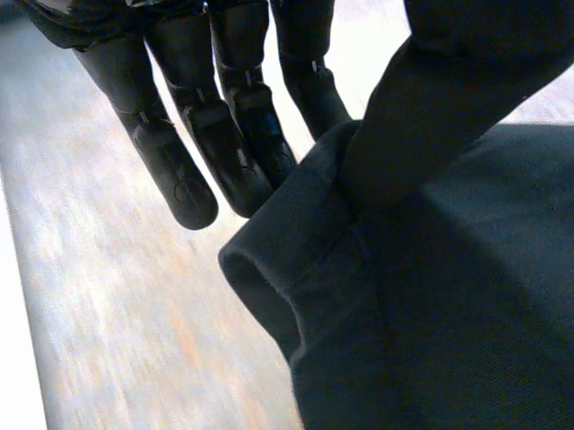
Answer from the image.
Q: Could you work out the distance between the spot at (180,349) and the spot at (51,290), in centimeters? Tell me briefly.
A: About 28.8 centimeters, straight-line.
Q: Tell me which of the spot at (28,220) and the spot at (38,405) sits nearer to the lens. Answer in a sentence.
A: That would be the spot at (38,405).
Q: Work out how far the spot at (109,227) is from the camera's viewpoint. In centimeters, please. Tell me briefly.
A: About 70.7 centimeters.
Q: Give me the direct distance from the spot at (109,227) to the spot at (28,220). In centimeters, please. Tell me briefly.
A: roughly 19.1 centimeters
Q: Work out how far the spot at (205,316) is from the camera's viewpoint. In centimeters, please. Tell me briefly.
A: About 58.5 centimeters.
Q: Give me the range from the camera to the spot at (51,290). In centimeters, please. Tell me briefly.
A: Around 64.3 centimeters.
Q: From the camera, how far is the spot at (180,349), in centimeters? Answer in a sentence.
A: The depth is 56.0 centimeters.
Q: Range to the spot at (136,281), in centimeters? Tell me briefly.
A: Estimated at 63.6 centimeters.
